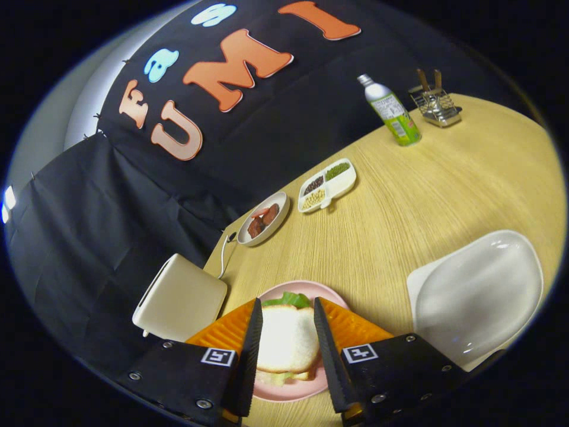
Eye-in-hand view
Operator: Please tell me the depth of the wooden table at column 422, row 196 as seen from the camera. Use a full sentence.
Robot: Along the camera's viewing axis, the wooden table at column 422, row 196 is 0.22 m out.
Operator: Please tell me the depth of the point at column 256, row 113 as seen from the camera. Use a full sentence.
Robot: Along the camera's viewing axis, the point at column 256, row 113 is 0.63 m out.
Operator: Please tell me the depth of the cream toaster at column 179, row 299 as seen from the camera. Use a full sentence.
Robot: Along the camera's viewing axis, the cream toaster at column 179, row 299 is 0.30 m out.
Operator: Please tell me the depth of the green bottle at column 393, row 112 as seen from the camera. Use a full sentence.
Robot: Along the camera's viewing axis, the green bottle at column 393, row 112 is 0.27 m out.
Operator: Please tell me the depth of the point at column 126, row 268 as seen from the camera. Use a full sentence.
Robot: Along the camera's viewing axis, the point at column 126, row 268 is 0.71 m out.
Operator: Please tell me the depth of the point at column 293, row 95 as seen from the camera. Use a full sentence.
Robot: Along the camera's viewing axis, the point at column 293, row 95 is 0.55 m out.
